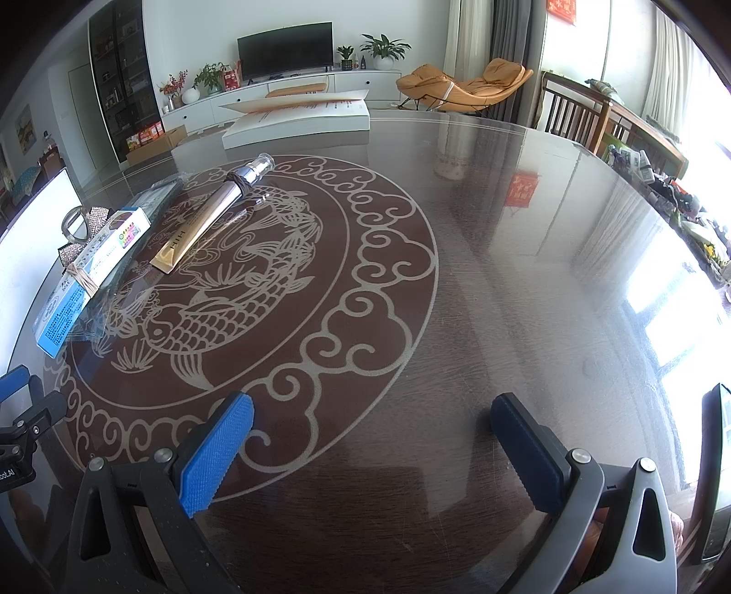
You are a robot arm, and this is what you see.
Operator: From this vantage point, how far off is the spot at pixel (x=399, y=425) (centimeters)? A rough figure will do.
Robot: 11 cm
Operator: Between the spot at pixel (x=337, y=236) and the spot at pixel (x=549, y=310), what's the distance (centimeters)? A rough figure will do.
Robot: 14 cm
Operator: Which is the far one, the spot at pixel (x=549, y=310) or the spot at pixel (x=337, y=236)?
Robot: the spot at pixel (x=337, y=236)
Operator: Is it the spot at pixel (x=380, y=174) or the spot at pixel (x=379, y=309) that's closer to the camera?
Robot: the spot at pixel (x=379, y=309)
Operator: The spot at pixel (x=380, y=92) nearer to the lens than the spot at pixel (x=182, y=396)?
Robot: no
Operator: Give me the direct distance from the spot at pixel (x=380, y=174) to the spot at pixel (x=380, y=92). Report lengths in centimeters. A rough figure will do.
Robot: 260 cm
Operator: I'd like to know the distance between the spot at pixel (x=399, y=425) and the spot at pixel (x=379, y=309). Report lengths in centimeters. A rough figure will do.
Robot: 6 cm
